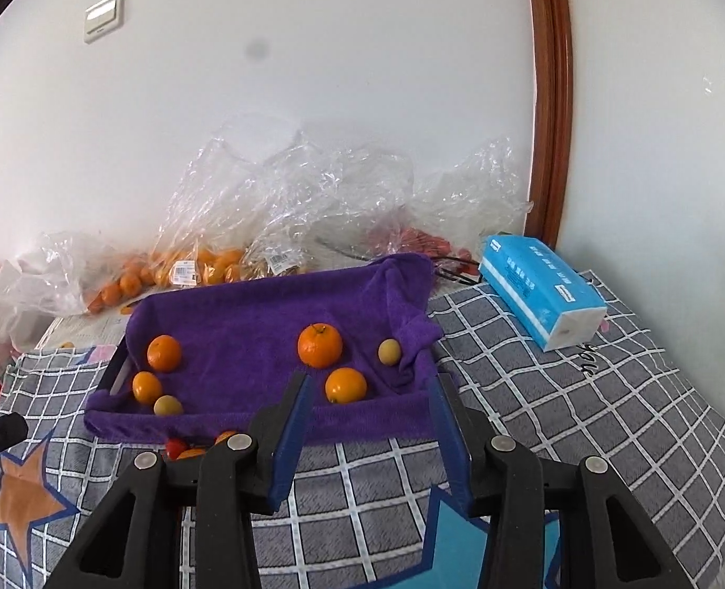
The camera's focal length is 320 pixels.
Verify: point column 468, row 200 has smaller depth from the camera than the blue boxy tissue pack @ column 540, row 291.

no

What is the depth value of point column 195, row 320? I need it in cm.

about 36.6 centimetres

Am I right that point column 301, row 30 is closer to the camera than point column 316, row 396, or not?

no

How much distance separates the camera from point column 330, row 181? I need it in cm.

about 31.9 centimetres

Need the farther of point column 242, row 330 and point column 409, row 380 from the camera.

point column 242, row 330

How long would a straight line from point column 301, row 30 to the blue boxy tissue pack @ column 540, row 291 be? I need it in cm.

about 49.3 centimetres

